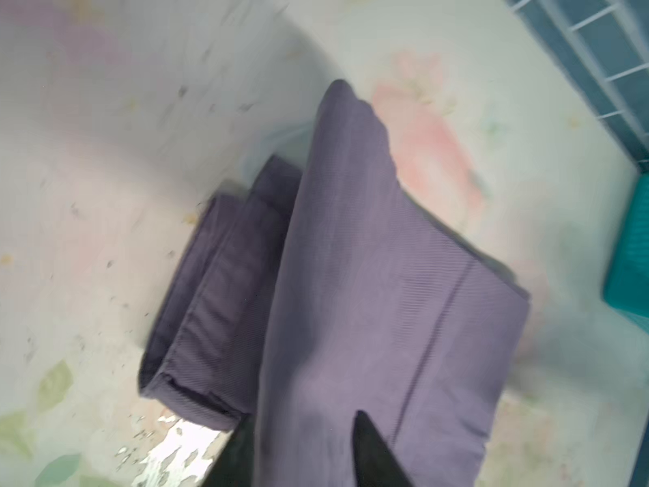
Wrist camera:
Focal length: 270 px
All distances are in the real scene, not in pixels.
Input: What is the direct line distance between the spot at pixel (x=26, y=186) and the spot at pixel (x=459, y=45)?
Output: It comes to 14.7in.
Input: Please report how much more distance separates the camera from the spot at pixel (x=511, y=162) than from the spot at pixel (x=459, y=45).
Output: Close to 1.8in.
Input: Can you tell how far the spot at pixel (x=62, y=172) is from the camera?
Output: It's about 6.1in away.
